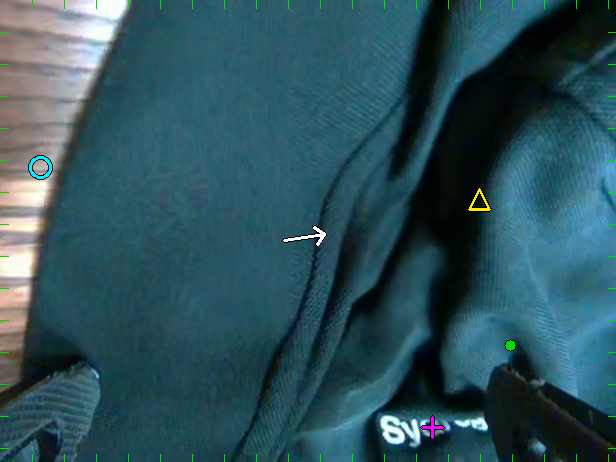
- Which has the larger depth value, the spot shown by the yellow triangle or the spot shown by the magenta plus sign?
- The spot shown by the magenta plus sign
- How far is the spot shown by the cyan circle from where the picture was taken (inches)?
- Approx. 3.0 in
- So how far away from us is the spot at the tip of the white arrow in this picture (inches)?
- Approx. 4.1 in
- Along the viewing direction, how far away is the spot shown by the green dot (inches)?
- Approx. 5.0 in
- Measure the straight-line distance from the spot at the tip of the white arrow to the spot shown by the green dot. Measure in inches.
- Approx. 2.7 in
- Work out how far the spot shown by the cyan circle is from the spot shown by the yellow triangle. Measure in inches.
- Approx. 3.8 in
